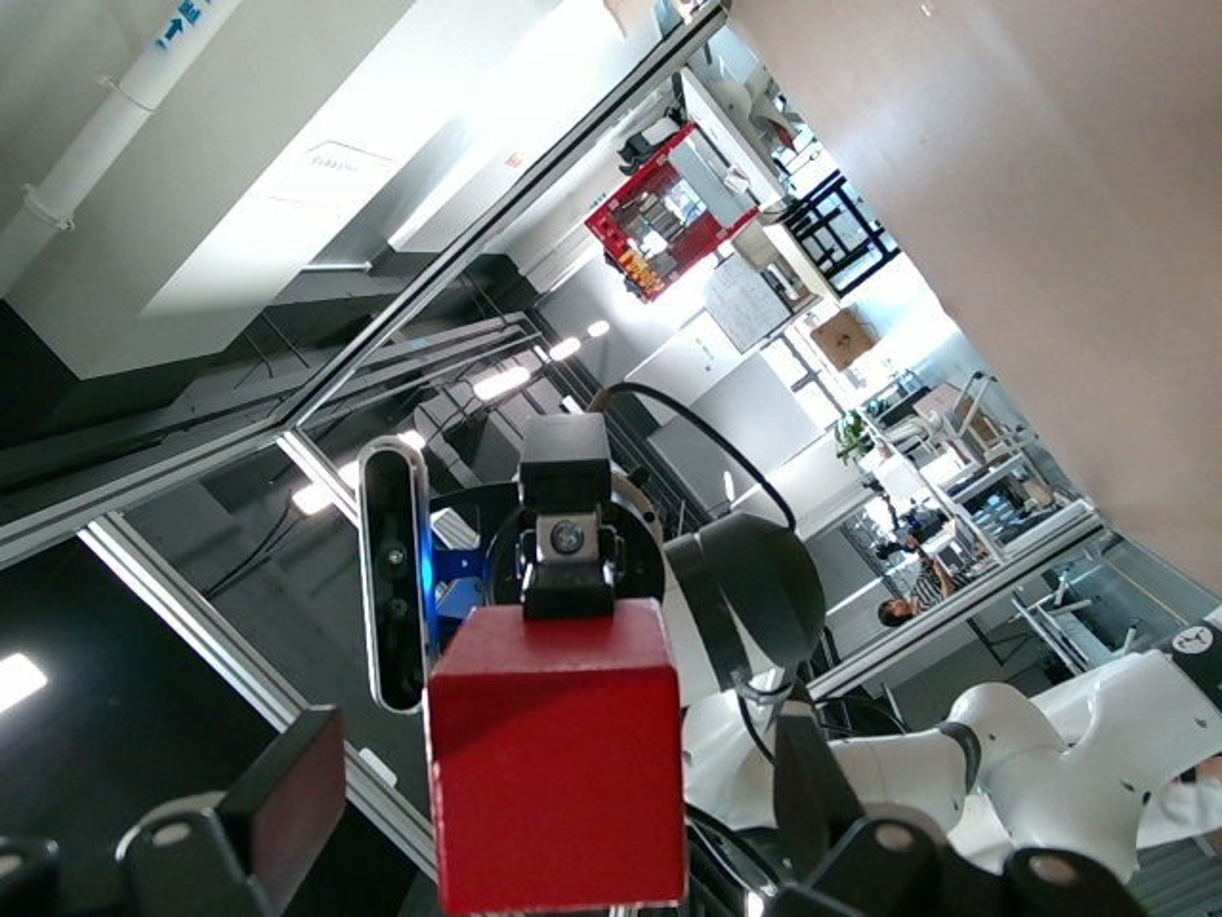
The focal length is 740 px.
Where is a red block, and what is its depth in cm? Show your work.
Position in the image: (554, 715)
Edge pixels: (430, 762), (678, 751)
Apparent size = sqrt((678 - 430)^2 + (762 - 751)^2) = 248 px
True size ≈ 5.7 cm
Distance = focal length * true size / apparent size = 740 * 5.7 / 248 = 17.0 cm
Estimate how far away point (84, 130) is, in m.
2.435
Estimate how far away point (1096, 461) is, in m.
1.174
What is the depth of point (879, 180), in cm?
116.5
